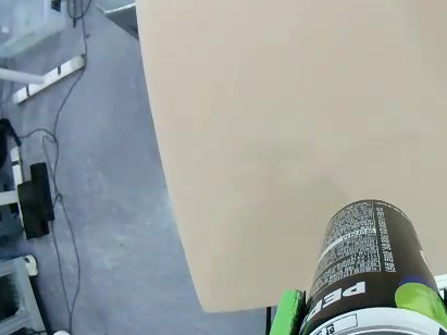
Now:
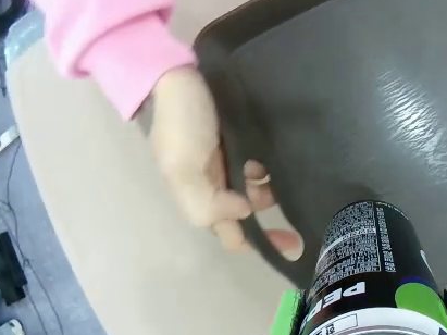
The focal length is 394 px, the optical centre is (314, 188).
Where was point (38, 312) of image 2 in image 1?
[58, 252]
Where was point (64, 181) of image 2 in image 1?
[182, 54]
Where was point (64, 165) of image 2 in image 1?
[186, 38]
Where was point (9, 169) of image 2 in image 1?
[63, 99]
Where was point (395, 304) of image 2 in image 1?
on the gripper
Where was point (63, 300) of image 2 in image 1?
[89, 244]
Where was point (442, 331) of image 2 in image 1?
on the gripper
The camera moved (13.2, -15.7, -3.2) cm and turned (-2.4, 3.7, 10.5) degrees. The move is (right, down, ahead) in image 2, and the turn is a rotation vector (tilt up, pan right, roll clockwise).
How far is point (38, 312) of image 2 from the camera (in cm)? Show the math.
Same point in image 1: (58, 252)
Lens distortion: too large to triangulate
Estimated depth ≈ 161.9 cm
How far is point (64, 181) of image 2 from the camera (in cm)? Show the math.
Same point in image 1: (182, 54)
Lens distortion: too large to triangulate
Estimated depth ≈ 51.9 cm
